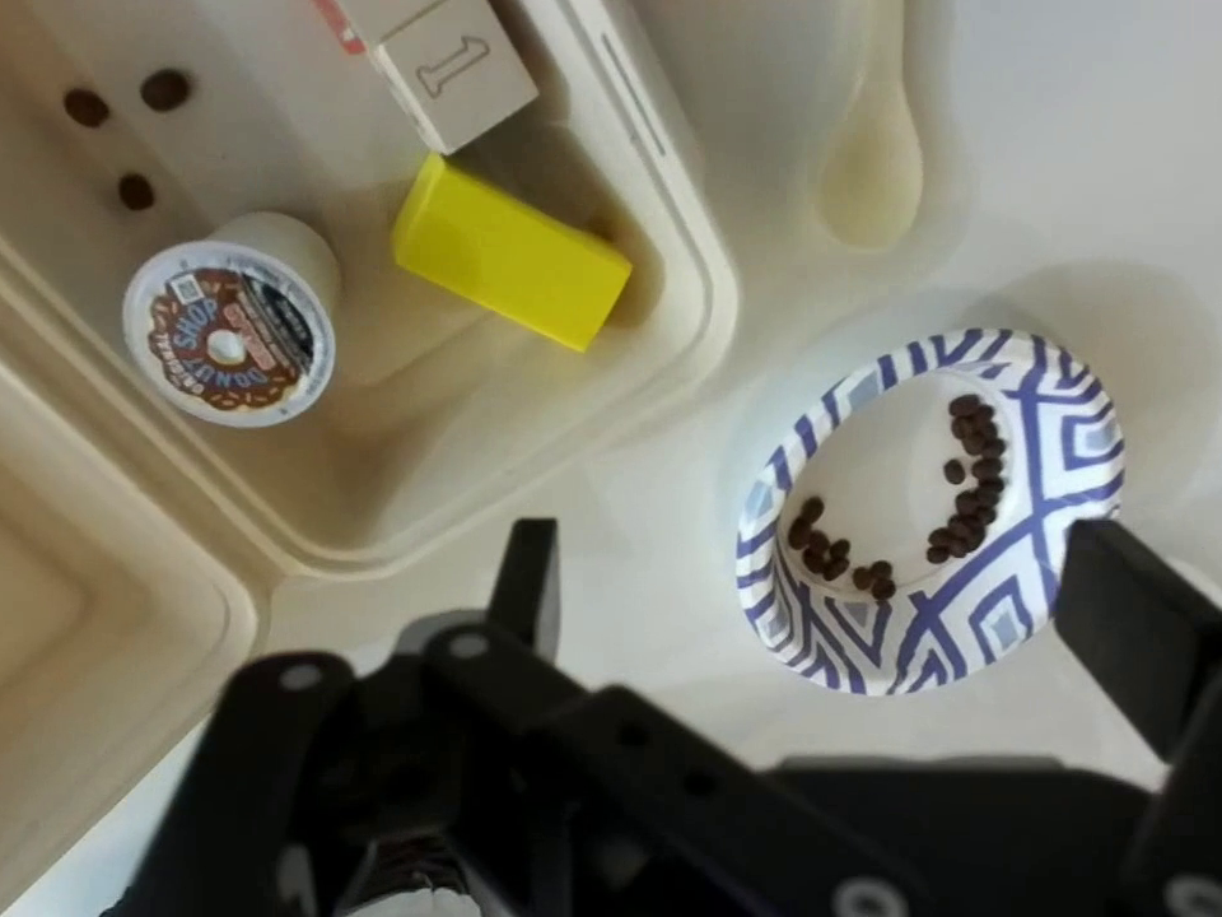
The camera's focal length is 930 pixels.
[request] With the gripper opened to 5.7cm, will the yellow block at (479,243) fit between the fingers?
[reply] Yes
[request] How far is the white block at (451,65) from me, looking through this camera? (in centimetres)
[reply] Roughly 24.2cm
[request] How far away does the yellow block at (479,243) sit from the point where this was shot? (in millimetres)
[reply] Roughly 258mm
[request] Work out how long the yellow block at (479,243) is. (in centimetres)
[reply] Roughly 6.4cm
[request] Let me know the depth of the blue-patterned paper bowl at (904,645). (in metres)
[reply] Roughly 0.382m
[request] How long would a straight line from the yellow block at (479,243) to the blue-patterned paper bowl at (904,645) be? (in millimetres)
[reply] Roughly 239mm
